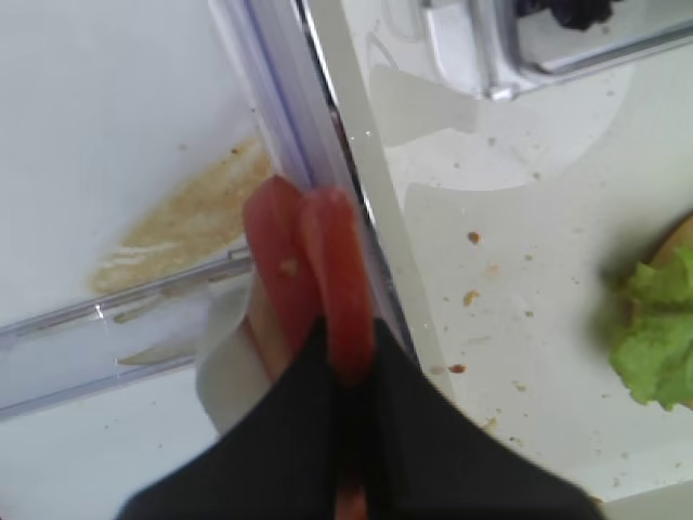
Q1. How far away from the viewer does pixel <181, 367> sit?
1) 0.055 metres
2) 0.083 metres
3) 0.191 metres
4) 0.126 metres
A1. 3)

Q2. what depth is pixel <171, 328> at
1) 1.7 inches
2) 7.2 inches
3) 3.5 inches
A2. 2)

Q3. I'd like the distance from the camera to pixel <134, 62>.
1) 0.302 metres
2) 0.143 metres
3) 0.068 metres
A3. 2)

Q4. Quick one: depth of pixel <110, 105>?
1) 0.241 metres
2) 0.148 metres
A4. 2)

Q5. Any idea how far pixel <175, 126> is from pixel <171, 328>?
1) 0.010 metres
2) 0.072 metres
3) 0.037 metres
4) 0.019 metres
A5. 2)

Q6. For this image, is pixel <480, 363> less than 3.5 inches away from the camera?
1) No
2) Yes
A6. 1)

